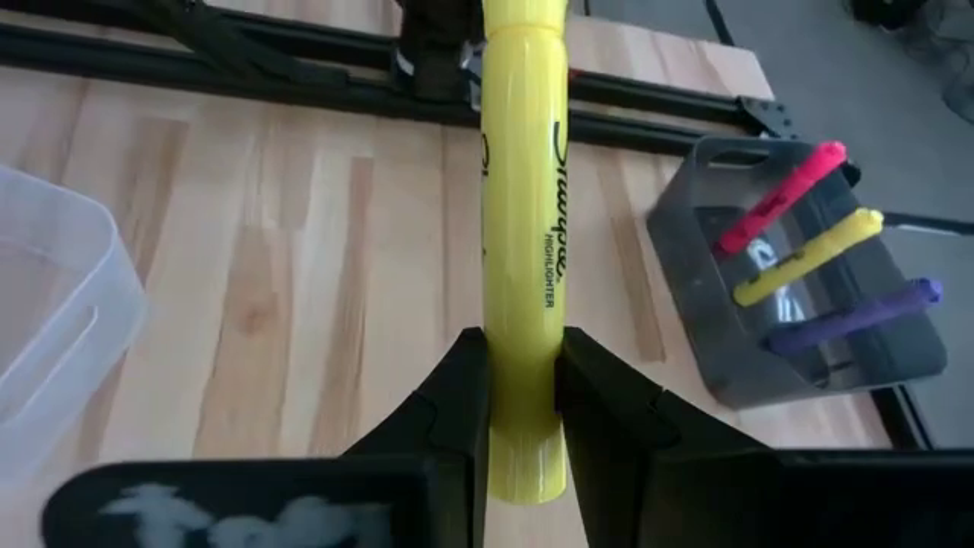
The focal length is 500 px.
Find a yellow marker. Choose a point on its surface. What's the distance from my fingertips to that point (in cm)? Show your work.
Where the fingertips would meet: pixel (531, 354), depth ≈ 10.9 cm
Yellow marker: pixel (525, 60), depth ≈ 9.1 cm
Forward = object depth − fingertip depth = 9.1 − 10.9 = -1.8 cm
Right of the fingertips ≈ -0.3 cm
Down from the fingertips ≈ -5.7 cm
Straight-line distance = √(forward² + right² + down²) = √((-1.8)² + (-0.3)² + (-5.7)²) = 6.0 cm
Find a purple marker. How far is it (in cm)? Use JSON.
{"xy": [799, 335], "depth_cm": 37.0}
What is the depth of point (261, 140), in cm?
36.5
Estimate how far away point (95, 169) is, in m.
0.322
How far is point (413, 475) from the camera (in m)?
0.035
